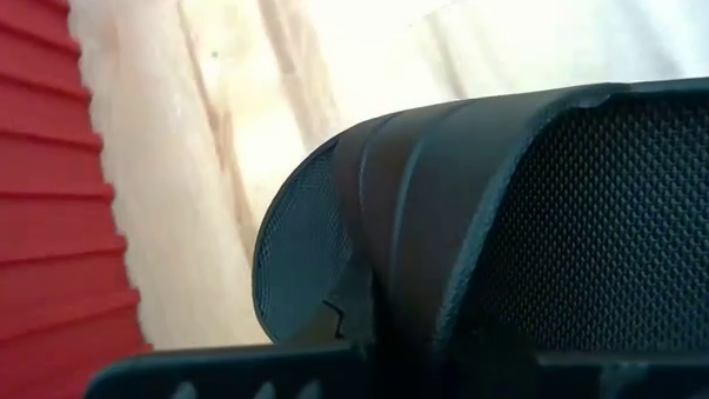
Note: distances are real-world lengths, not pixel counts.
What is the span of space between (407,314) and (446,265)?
15 mm

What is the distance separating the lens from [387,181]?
0.316 feet

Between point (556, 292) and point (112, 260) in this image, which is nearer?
point (556, 292)

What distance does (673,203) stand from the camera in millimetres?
92

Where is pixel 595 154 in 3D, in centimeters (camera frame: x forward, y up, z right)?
(9.4, 1.1, 6.0)

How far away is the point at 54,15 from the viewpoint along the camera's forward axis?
0.231 m

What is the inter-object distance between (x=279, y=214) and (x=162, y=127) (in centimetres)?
13.2

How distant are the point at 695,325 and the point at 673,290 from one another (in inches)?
0.40

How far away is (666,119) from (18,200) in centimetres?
25.4

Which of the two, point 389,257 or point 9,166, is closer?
point 389,257

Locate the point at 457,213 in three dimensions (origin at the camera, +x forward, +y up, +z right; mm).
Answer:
(71, -3, 19)

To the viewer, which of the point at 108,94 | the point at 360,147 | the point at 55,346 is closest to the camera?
the point at 360,147

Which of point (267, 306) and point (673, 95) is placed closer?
point (673, 95)

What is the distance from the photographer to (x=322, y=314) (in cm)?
6.9

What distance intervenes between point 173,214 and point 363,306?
0.600 feet

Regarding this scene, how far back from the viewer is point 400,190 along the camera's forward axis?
0.295ft

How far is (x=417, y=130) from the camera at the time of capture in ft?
0.319

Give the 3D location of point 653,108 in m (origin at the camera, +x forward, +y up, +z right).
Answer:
(0.090, 0.021, 0.071)

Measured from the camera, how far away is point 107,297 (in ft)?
0.664

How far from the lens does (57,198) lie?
7.74 inches

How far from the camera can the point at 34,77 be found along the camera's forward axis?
0.202m

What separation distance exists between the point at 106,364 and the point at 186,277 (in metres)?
0.056

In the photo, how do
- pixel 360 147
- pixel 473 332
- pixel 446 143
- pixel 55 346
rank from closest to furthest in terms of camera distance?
pixel 473 332
pixel 446 143
pixel 360 147
pixel 55 346
